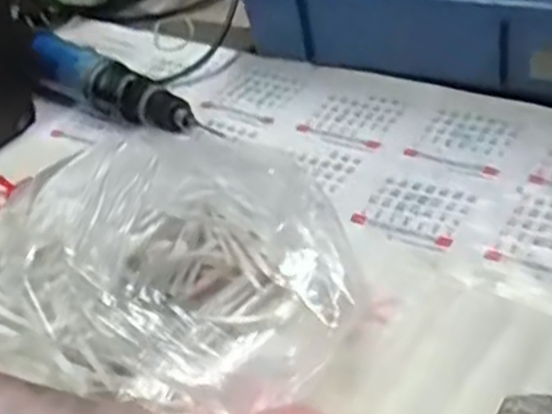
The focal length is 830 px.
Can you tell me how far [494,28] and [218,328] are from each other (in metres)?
0.268

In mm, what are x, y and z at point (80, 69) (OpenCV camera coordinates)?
(-142, -100, 606)

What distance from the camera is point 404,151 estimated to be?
53.4cm

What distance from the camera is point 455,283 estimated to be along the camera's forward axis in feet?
1.384

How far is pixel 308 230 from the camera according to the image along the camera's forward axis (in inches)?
17.22

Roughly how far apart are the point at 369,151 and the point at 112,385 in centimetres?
23.4

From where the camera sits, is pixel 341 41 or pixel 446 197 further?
pixel 341 41

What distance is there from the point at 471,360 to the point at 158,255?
0.167 metres

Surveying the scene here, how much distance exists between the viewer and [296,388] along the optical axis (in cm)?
38.3

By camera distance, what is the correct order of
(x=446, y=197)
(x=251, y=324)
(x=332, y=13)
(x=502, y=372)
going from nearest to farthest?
(x=502, y=372) < (x=251, y=324) < (x=446, y=197) < (x=332, y=13)

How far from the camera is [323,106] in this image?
0.591 meters

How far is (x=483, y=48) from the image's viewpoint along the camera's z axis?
21.35 inches

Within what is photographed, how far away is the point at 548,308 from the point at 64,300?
0.237 m

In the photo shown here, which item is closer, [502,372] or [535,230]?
[502,372]

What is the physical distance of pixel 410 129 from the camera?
1.813 feet

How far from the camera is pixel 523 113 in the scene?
54.2 cm

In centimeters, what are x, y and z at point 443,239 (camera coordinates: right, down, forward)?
(9.4, 1.8, 45.8)

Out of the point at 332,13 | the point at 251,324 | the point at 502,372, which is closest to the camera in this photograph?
the point at 502,372

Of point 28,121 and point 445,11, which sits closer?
point 445,11

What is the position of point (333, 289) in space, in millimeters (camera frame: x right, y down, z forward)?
(28, 40, 400)

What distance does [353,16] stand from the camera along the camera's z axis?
575 mm

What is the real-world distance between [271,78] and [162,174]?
21.8 centimetres

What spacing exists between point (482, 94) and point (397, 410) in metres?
0.262
